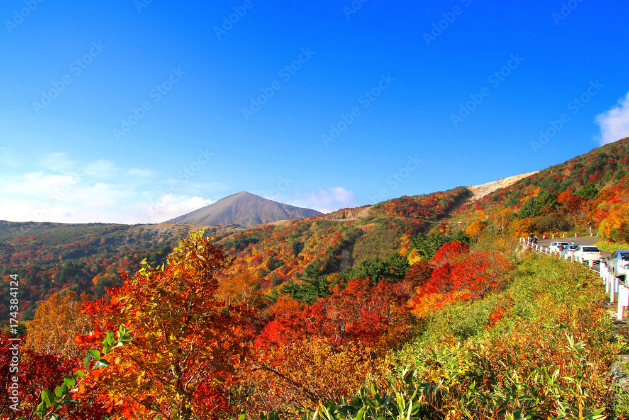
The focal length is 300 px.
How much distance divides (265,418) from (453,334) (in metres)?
10.0

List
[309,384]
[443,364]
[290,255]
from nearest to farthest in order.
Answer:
1. [443,364]
2. [309,384]
3. [290,255]

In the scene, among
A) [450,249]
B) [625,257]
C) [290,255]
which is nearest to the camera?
[625,257]

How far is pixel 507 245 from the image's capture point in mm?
20875

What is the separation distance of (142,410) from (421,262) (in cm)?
2431

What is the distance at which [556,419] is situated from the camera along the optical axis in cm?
270

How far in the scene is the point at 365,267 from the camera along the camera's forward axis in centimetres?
2877

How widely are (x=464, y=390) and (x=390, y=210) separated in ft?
215

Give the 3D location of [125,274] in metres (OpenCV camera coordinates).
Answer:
(-2.91, 1.00, 4.62)

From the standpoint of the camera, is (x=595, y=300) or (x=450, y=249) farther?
(x=450, y=249)

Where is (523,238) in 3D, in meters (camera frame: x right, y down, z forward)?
(18.19, 2.46, 26.11)

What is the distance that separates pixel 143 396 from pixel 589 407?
5.60m

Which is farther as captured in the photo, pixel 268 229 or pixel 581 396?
pixel 268 229

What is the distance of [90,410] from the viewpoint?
12.5ft

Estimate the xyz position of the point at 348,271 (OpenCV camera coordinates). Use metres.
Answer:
(3.50, 6.42, 31.27)

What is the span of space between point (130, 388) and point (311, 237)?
177ft

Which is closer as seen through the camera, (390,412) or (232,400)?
(390,412)

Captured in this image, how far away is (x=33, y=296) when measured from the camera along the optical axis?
45.1 metres

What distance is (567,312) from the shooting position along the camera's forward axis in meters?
6.86

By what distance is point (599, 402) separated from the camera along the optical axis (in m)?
3.23

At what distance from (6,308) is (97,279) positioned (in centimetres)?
1204

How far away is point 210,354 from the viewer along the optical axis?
496 cm

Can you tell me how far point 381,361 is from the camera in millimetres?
7328
